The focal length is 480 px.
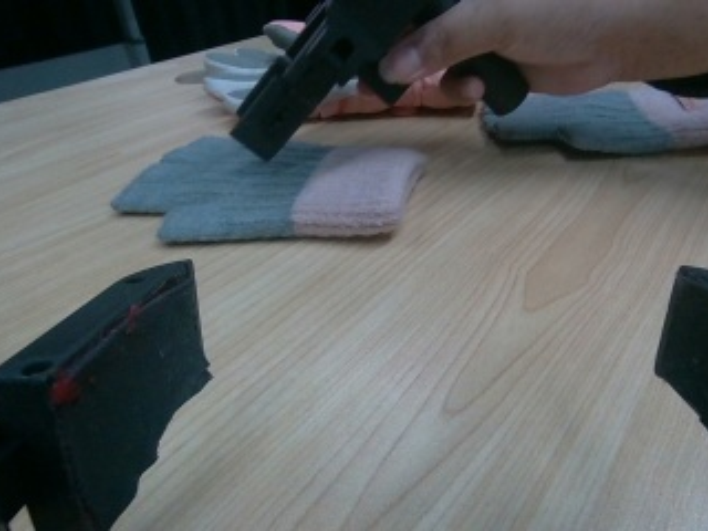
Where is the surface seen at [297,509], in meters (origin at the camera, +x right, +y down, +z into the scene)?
(-0.015, 0.066, 0.130)

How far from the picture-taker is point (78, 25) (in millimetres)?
1482

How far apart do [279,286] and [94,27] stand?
1.673 metres

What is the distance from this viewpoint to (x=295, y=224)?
0.229 metres

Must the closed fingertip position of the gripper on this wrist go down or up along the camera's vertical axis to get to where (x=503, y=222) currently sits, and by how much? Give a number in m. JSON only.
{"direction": "up", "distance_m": 0.029}

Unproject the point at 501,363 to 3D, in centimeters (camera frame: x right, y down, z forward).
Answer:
(5.1, 3.4, 16.4)

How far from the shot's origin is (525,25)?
0.726ft

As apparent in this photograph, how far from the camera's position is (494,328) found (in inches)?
6.98

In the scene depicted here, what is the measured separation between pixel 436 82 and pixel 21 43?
61.26 inches

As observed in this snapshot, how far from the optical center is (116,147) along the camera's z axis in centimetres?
34.1

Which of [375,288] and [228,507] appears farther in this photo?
[375,288]

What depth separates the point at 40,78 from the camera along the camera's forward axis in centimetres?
142.7

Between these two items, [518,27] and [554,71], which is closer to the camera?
[518,27]

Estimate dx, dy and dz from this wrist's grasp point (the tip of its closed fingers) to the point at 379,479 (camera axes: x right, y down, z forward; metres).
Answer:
(-0.010, 0.053, 0.022)

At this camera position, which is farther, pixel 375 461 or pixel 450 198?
pixel 450 198

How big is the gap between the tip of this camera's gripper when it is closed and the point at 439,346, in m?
0.065

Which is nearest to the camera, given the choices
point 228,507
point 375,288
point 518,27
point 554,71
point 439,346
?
point 228,507

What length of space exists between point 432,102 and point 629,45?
0.142 metres

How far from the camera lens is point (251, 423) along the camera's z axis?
6.02 inches

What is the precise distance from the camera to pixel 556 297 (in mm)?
189

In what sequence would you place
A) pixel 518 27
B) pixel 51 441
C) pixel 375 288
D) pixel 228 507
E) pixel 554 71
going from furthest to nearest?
pixel 554 71 > pixel 518 27 > pixel 375 288 > pixel 228 507 > pixel 51 441

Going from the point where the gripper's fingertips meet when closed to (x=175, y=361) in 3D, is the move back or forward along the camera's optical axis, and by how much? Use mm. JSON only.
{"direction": "back", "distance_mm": 25}

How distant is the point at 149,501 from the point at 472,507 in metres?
0.088

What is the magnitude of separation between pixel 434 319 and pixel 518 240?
68 millimetres

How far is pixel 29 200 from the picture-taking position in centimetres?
28.4

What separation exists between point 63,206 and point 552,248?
260mm

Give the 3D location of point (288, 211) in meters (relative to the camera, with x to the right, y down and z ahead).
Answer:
(-0.031, -0.026, 0.234)
